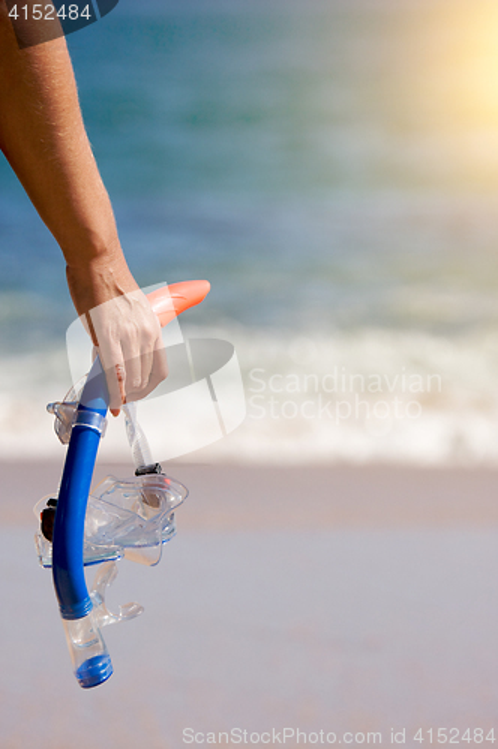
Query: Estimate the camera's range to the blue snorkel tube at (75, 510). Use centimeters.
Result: 93.3 centimeters
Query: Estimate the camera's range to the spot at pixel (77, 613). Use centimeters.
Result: 94.8 centimeters
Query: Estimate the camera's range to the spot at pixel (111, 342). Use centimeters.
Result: 97.1 centimeters
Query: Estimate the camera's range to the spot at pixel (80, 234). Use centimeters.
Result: 98.5 centimeters
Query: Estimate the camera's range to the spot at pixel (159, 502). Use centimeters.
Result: 105.9 centimeters
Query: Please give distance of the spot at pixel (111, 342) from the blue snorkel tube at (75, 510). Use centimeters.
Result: 17.6 centimeters
